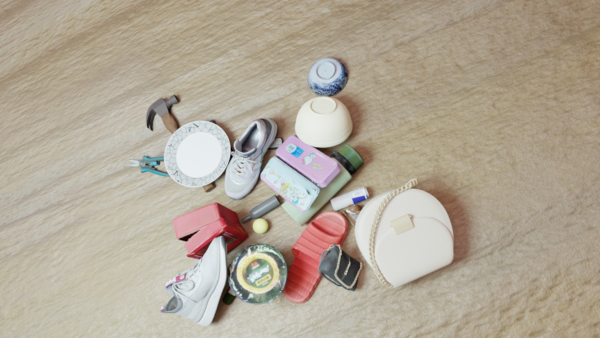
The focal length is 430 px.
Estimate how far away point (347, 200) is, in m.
1.069
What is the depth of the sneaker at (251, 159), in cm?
110.8
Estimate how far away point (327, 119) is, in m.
1.061
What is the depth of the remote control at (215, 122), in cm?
120.6
